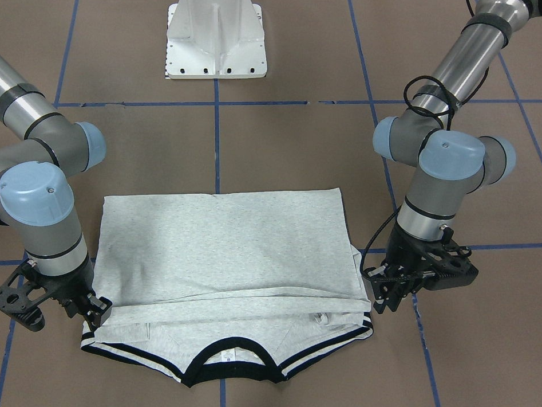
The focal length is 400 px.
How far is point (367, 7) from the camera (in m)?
1.182
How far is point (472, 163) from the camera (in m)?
0.522
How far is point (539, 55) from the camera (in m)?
1.128
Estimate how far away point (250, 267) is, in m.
0.821
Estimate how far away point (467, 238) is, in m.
0.879
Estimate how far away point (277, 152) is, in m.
0.952
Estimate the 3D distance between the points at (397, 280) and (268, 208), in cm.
32.2
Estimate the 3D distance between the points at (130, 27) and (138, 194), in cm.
52.1
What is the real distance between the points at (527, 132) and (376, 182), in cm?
44.3
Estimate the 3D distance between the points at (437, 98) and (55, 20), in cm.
100.5
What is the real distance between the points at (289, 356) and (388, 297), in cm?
21.9
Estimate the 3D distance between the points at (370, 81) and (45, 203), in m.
0.884
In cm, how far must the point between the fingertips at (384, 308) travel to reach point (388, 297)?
4.6
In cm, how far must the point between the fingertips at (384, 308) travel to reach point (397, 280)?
9.5
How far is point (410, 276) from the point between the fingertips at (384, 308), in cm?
9.6
